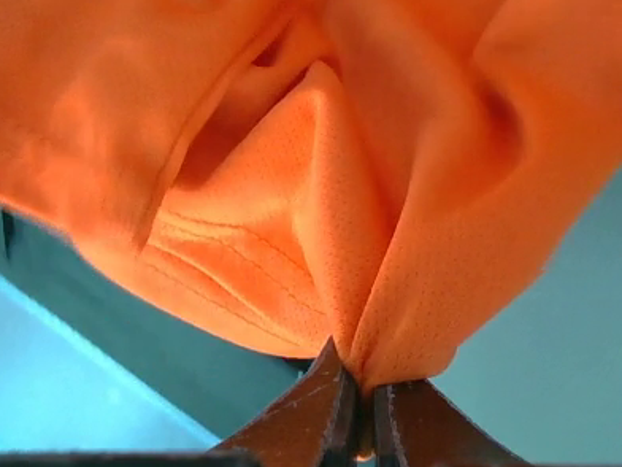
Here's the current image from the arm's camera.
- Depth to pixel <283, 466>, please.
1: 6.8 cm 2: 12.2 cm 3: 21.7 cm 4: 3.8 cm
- 1
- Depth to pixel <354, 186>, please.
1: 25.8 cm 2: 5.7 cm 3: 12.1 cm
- 3
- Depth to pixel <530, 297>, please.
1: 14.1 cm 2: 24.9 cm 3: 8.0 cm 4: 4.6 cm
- 2
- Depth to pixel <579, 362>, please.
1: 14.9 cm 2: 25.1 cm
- 2
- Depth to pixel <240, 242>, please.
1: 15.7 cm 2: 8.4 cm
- 1
